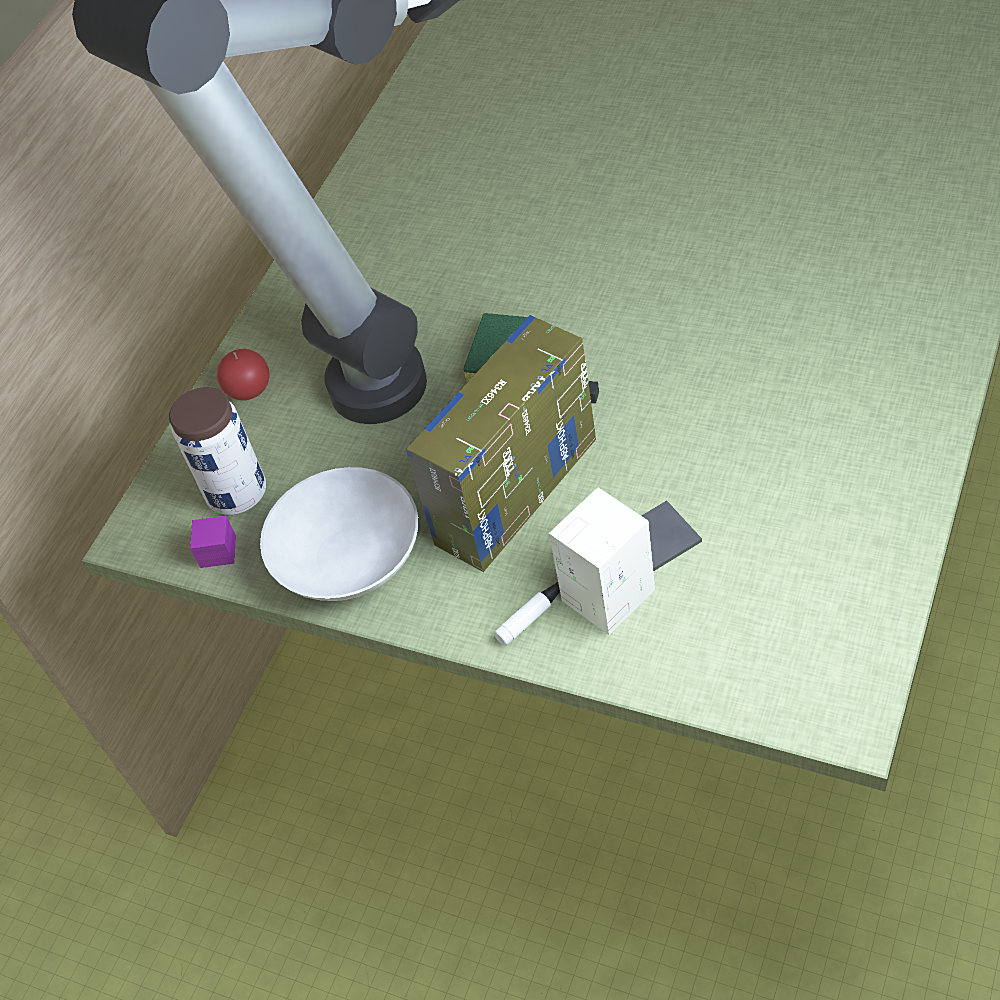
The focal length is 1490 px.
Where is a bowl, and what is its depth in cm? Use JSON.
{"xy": [339, 533], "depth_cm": 162.8}
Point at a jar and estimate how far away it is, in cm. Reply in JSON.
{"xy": [217, 450], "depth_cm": 157.7}
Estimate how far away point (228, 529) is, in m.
1.62
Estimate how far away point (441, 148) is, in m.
2.00
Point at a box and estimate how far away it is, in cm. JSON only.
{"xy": [603, 560], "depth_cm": 141.4}
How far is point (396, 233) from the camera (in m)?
1.91
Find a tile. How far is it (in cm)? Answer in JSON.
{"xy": [669, 534], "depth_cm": 156.4}
